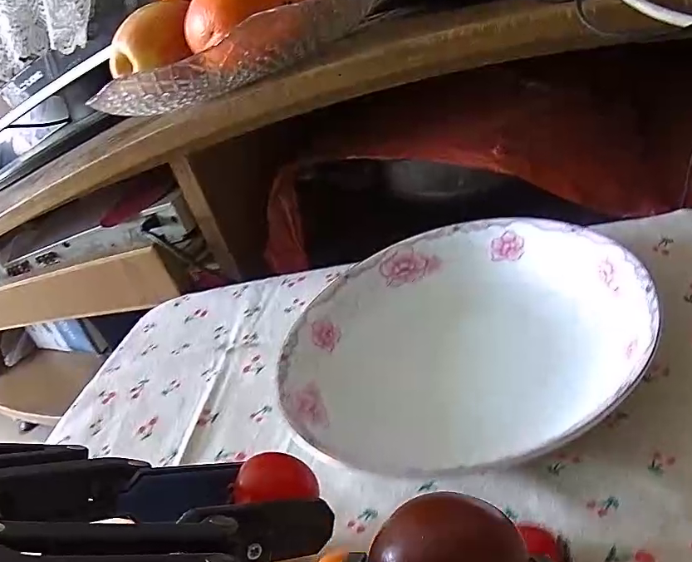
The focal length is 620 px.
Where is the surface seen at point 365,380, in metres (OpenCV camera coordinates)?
(0.009, 0.049, 0.305)

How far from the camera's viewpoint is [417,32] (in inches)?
14.39

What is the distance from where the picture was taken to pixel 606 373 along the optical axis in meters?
0.244

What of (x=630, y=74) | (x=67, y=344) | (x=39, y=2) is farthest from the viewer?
(x=67, y=344)

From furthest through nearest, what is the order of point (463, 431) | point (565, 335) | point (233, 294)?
point (233, 294)
point (565, 335)
point (463, 431)

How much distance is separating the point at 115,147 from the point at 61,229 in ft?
0.682

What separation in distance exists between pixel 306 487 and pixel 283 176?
0.351 m

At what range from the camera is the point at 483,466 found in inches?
8.05

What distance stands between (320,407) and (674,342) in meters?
0.171

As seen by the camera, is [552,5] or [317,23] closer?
[552,5]

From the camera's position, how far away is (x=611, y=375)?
9.49 inches

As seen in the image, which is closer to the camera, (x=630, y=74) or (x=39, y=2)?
(x=630, y=74)

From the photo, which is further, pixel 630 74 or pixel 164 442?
pixel 630 74

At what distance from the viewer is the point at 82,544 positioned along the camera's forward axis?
0.111 meters

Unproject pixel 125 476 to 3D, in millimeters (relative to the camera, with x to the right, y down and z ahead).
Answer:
(-72, 58, 182)

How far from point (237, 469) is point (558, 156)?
1.044ft

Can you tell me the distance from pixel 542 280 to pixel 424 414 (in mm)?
101

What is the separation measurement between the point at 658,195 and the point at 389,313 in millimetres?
243

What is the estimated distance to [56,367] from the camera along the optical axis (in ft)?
2.807

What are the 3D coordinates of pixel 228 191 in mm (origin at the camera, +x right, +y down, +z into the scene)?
(-98, -76, 507)

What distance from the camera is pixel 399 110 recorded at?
501 mm

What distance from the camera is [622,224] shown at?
33.8 cm

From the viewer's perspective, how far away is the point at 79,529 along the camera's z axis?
0.376 feet
